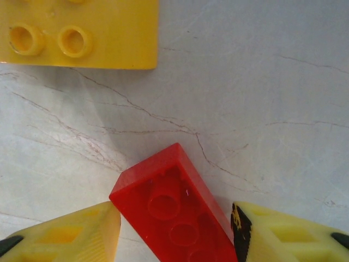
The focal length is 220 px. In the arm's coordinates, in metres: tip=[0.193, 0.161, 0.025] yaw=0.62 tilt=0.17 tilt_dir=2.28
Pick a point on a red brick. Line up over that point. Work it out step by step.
Red brick: at (174, 212)
Spot straight below the gripper: (175, 212)
Error right in the picture ≈ 0.000 m
Error up in the picture ≈ 0.004 m
Picture right, in the arm's axes = (cos(yaw), sin(yaw)) = (cos(0.62), sin(0.62)) = (0.814, 0.581)
Picture up, in the arm's axes = (-sin(yaw), cos(yaw)) = (-0.581, 0.814)
Move = error right × picture right + error up × picture up = 0.000 × (0.814, 0.581) + 0.004 × (-0.581, 0.814) = (-0.002, 0.003) m
Goal = tip + move = (0.193, 0.161) + (-0.002, 0.003) = (0.191, 0.164) m
Length of the move = √((-0.002)² + 0.003²) = 0.004 m
Lined up before moving (within 0.02 m)? 0.004 < 0.02, so yes
